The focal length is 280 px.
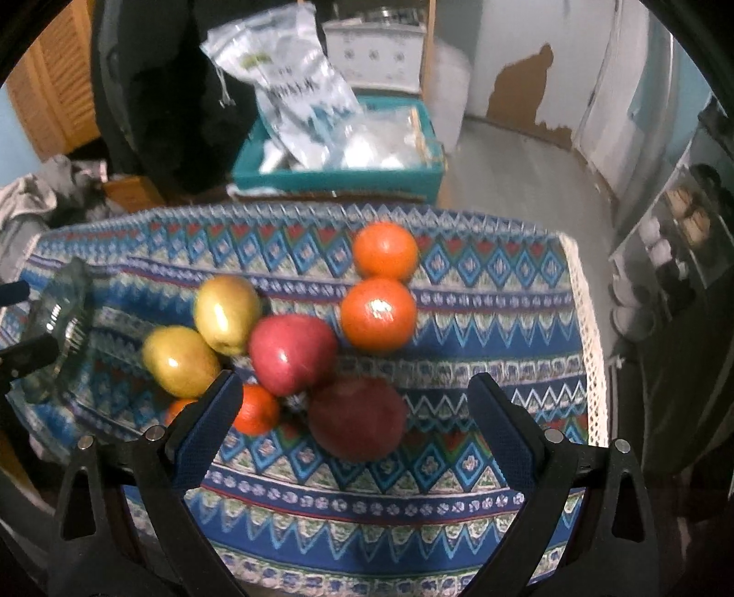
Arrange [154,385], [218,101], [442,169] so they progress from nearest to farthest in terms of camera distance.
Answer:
[154,385] → [442,169] → [218,101]

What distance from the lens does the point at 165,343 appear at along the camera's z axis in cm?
20.3

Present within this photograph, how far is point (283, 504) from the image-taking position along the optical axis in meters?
0.187

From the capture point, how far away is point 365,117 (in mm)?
396

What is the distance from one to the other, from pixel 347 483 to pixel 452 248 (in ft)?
0.859

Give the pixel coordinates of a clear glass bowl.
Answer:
(62, 321)

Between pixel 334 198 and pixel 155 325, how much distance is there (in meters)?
0.330

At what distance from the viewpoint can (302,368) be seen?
19.8cm

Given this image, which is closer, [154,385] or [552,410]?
[552,410]

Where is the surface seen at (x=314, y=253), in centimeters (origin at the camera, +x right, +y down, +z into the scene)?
(-4.5, -4.8, 30.8)

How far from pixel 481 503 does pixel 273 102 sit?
24.29 inches

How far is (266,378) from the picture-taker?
0.652 feet

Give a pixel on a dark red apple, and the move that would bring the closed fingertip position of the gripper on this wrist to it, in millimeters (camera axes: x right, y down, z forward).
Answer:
(358, 418), offset (1, 49, 58)

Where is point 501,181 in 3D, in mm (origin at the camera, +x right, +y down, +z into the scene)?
(576, -457, 944)

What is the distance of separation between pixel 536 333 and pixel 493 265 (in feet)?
0.298

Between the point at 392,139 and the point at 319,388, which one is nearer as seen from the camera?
the point at 319,388

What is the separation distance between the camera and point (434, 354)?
26.2 cm

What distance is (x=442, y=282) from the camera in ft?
0.965

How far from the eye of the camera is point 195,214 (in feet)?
1.076
